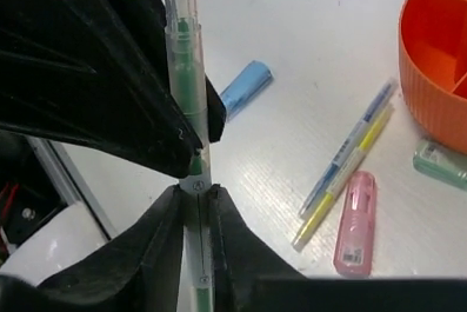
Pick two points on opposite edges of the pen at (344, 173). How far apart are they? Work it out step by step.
True size ≈ 15.2 cm
Edge pixels: (295, 247), (391, 105)
Size in the image = √((391 − 295)² + (247 − 105)²) = 171 px
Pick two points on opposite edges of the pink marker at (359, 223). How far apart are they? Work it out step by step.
True size ≈ 2.6 cm
Edge pixels: (340, 222), (374, 225)
Size in the image = √((374 − 340)² + (225 − 222)²) = 34 px
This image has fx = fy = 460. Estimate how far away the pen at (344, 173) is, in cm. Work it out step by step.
Distance from the camera = focal length × true size / size in the image = 460 × 15.2 / 171 = 40.9 cm
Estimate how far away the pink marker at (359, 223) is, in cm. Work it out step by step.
Distance from the camera = focal length × true size / size in the image = 460 × 2.6 / 34 = 35.2 cm
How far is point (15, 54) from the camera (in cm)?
12.4
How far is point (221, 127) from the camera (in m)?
0.147
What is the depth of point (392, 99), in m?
0.413
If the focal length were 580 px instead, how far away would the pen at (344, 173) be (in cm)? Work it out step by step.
Distance from the camera = focal length × true size / size in the image = 580 × 15.2 / 171 = 51.6 cm
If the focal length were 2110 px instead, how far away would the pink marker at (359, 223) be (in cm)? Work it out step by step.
Distance from the camera = focal length × true size / size in the image = 2110 × 2.6 / 34 = 161.4 cm
